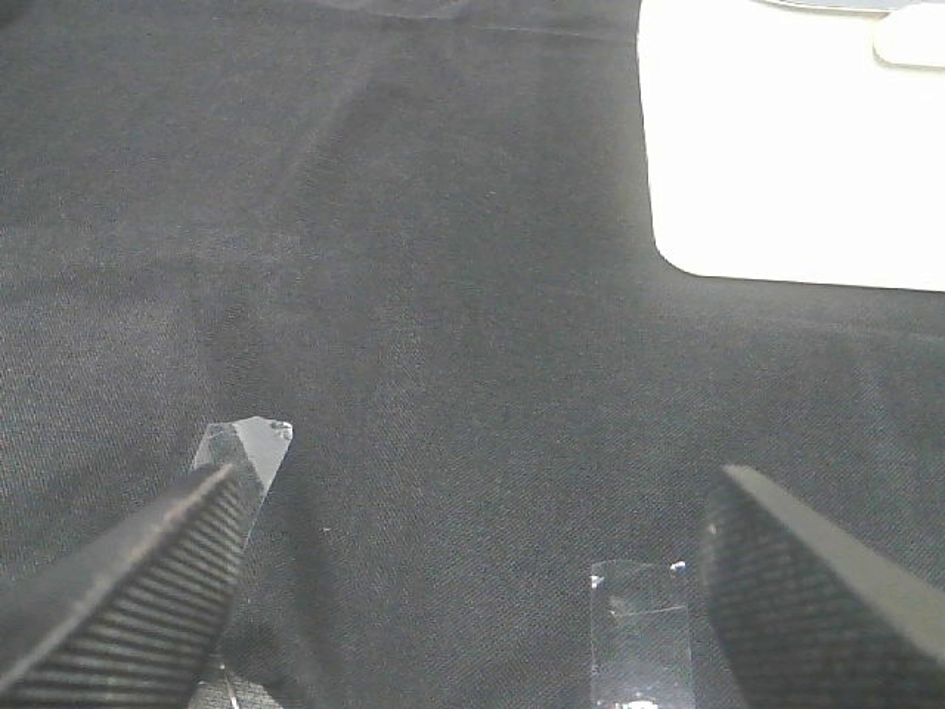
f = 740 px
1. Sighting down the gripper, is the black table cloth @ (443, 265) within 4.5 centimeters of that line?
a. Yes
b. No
b. No
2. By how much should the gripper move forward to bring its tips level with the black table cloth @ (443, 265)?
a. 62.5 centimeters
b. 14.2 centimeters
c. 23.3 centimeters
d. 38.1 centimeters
d. 38.1 centimeters
